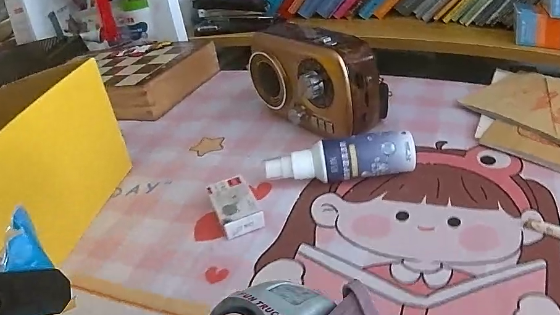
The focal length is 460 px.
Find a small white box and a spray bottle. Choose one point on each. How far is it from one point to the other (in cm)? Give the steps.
Small white box: at (237, 204), depth: about 33.6 cm
Spray bottle: at (351, 158), depth: about 34.4 cm
Gap in the image plane: about 9.2 cm
Depth gap = 34.4 - 33.6 = 0.8 cm
Straight-line distance = sqrt(gap in the image plane^2 + depth gap^2) = sqrt(9.2^2 + 0.8^2) = 9.2 cm
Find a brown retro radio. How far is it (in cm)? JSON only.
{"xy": [320, 81], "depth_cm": 37.4}
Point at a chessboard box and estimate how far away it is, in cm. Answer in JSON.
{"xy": [154, 75], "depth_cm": 50.1}
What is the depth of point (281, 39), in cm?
39.7
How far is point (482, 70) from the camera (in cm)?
50.2
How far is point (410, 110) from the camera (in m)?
0.443
